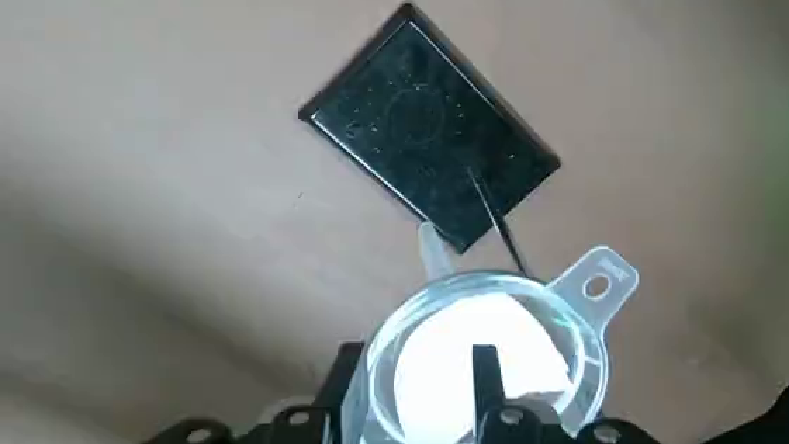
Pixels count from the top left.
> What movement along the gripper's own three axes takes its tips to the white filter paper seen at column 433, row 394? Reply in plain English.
It's 0.1 in to the right, 0.7 in down and 0.8 in forward.
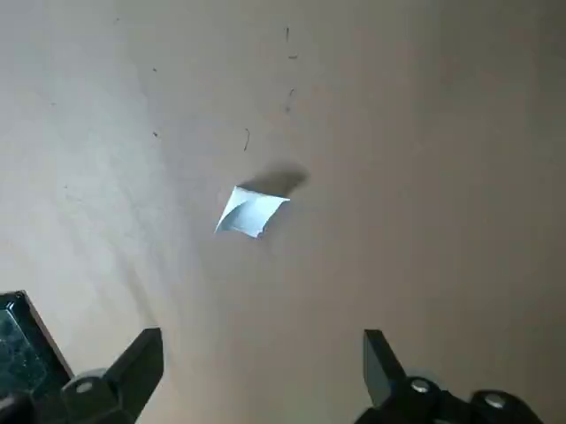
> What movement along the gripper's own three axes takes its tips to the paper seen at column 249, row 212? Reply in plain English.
It's 1.0 in to the left, 1.3 in up and 7.6 in forward.
